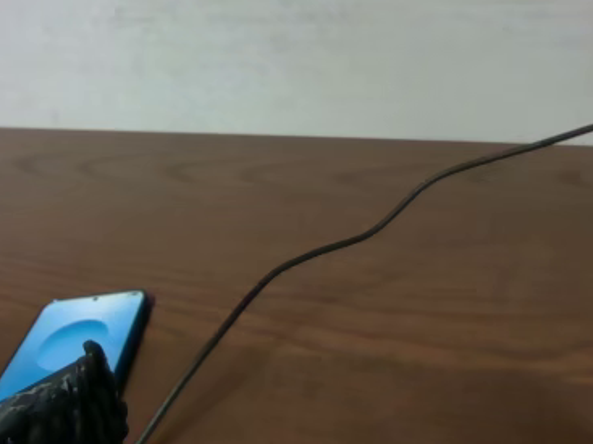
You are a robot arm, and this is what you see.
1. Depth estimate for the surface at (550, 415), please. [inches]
10.6
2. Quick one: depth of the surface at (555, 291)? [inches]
13.8
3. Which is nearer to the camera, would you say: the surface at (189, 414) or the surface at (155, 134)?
surface at (189, 414)
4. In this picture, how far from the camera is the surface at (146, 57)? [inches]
25.9
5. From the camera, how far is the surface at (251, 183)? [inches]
21.8
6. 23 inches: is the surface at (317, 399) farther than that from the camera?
no
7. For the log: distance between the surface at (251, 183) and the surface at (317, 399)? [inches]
11.5
